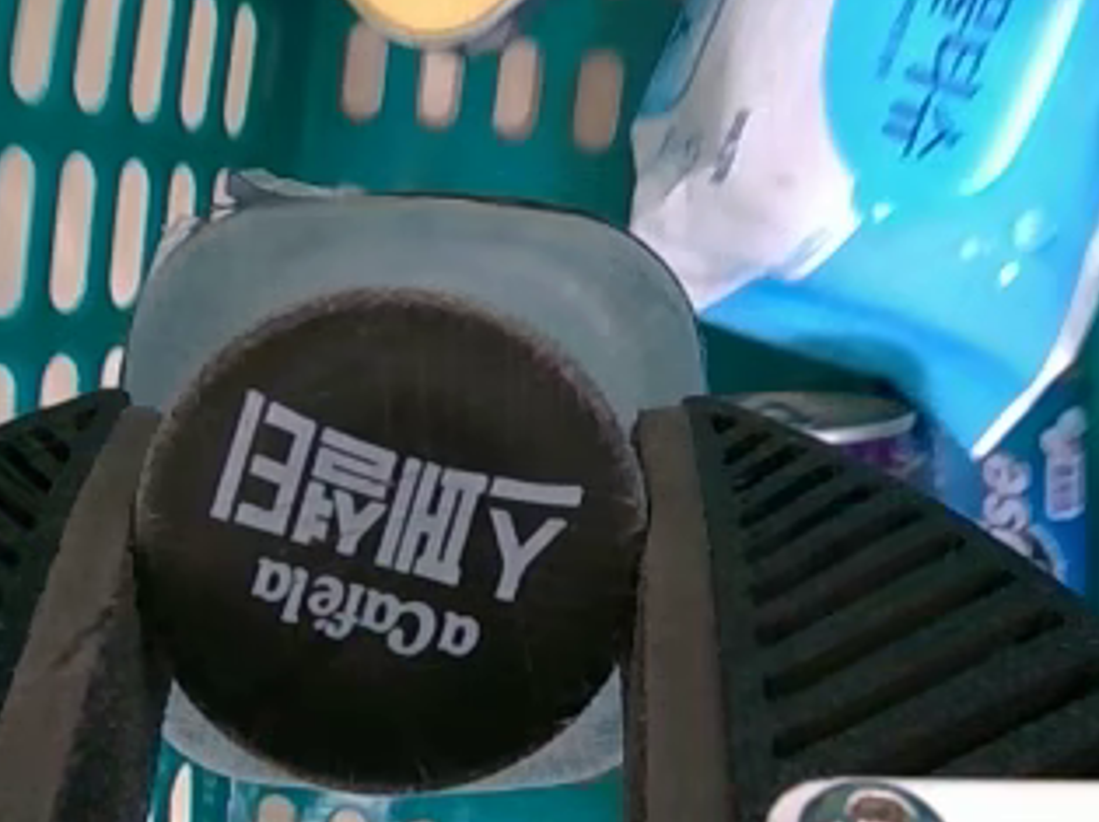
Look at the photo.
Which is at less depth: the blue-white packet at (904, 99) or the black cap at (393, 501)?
the black cap
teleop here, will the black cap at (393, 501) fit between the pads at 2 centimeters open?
no
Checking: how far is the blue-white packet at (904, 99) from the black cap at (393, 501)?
0.182 meters
